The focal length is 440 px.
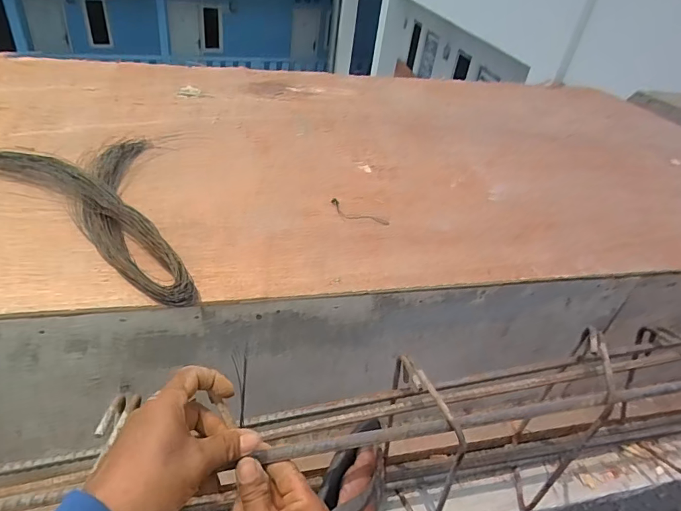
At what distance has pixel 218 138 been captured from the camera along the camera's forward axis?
2.593ft

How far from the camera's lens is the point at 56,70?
3.326 ft

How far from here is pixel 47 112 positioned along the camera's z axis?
81.7 centimetres

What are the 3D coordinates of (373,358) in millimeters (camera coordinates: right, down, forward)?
(46, 144, 625)

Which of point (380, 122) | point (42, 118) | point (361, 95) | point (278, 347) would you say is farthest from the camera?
point (361, 95)

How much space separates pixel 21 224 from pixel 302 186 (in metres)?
0.381

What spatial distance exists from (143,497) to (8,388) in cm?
31.8

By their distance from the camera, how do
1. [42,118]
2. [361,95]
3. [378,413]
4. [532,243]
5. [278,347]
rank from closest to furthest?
[378,413]
[278,347]
[532,243]
[42,118]
[361,95]

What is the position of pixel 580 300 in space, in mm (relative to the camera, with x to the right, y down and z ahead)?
(345, 65, 650)

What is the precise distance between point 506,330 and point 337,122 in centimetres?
56.2

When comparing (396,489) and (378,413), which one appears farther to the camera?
(396,489)

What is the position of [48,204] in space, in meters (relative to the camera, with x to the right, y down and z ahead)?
(-0.386, -0.068, 0.579)

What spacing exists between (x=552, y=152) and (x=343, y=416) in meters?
0.684

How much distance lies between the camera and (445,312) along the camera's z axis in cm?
59.7

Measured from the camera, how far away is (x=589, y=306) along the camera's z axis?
0.666 metres

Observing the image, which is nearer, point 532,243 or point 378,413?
point 378,413

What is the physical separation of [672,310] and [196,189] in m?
0.757

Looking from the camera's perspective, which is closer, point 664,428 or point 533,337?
point 533,337

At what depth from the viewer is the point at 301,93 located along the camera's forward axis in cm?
108.1

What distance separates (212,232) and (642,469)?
0.793 meters

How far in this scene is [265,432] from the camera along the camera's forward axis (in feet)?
1.568

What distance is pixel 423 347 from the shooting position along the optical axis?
2.074 feet

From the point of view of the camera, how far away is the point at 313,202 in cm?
67.4
